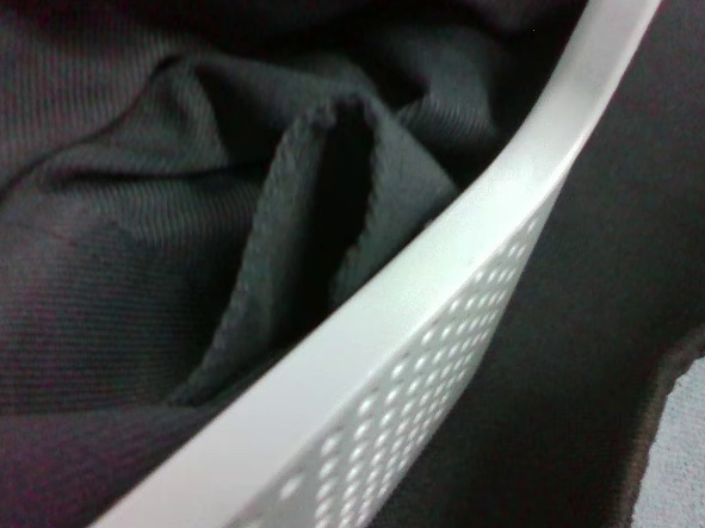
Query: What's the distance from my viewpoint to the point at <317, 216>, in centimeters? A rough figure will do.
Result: ~11 cm
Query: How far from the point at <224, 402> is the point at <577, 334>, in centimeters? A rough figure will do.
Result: ~21 cm
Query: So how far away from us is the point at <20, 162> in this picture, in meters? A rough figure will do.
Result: ~0.13 m
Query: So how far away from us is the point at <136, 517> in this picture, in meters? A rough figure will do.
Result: ~0.08 m
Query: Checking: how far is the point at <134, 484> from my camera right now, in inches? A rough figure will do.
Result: ~3 in
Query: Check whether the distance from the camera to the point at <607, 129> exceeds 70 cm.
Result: no
